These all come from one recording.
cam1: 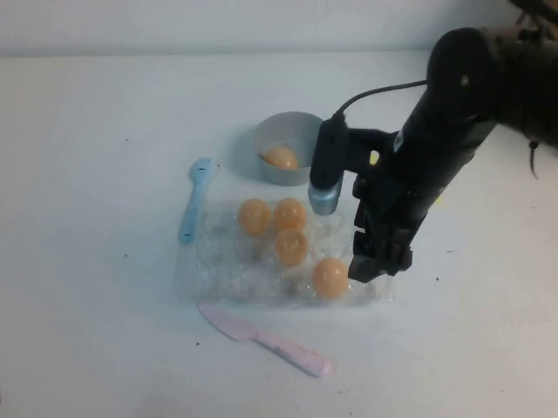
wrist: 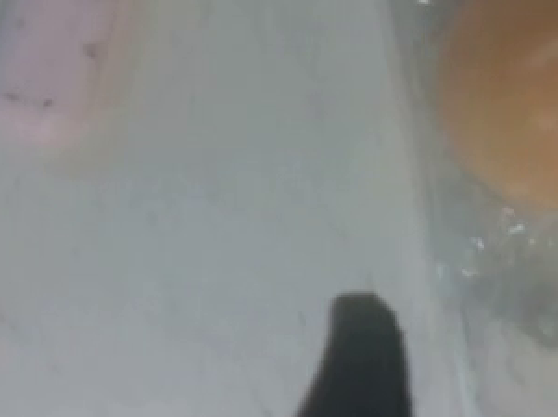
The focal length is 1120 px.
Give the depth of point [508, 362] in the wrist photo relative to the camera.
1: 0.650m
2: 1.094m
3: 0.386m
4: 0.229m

4

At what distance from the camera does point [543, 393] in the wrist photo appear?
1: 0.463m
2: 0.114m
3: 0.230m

3

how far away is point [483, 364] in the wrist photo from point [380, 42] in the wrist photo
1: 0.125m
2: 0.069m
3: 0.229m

2

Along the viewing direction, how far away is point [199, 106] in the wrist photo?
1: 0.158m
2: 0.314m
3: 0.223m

3

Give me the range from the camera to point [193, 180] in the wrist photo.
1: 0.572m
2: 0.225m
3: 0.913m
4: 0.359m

2

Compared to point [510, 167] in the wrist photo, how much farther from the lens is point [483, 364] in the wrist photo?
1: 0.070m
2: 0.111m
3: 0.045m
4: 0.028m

3

